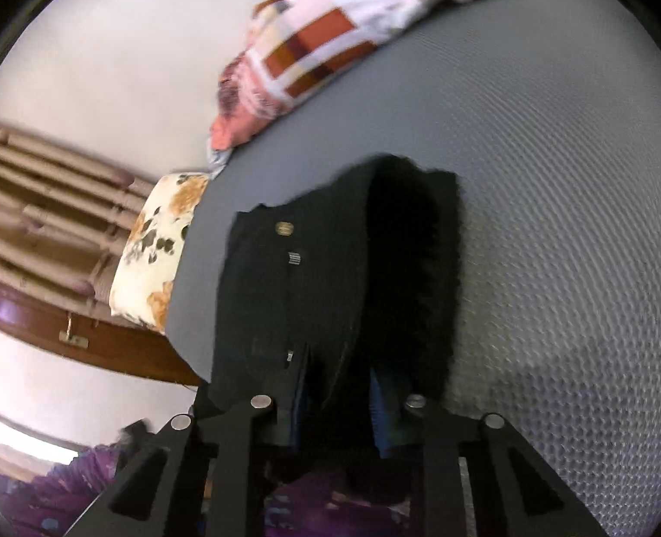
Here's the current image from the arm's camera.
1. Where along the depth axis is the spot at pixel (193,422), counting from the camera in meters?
0.063
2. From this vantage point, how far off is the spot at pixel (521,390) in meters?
0.090
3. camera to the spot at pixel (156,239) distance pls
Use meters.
0.812
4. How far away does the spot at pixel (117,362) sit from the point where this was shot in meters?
0.924
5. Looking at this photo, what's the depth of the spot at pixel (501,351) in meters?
0.105
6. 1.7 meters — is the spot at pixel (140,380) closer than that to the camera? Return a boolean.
true
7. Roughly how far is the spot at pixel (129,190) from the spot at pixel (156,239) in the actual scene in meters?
0.468
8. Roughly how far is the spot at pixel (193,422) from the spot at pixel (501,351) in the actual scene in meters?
0.132
